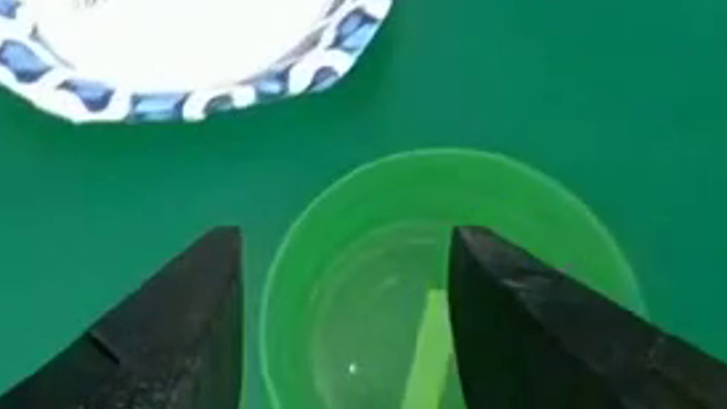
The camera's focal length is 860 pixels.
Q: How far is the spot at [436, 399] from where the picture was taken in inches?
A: 11.9
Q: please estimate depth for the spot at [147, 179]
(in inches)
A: 12.7
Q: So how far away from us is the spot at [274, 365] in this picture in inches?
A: 11.2
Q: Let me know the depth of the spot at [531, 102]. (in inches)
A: 13.6
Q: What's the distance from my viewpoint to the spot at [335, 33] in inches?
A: 12.0
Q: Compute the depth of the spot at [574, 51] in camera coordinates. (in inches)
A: 13.9
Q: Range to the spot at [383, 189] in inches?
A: 11.8
